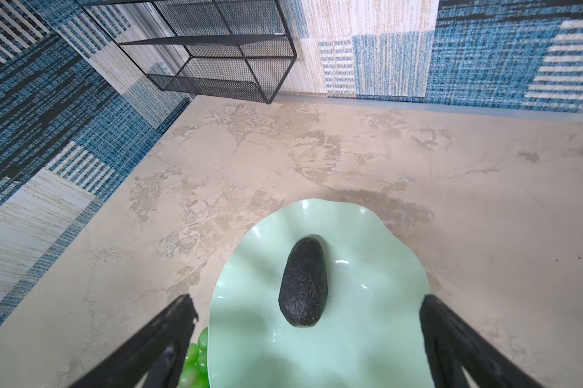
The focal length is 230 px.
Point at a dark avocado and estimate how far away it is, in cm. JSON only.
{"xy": [302, 292], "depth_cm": 25.4}
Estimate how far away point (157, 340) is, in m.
0.072
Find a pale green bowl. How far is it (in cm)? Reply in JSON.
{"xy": [362, 348], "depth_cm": 25.1}
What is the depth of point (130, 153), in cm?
61.2
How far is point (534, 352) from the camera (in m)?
0.217
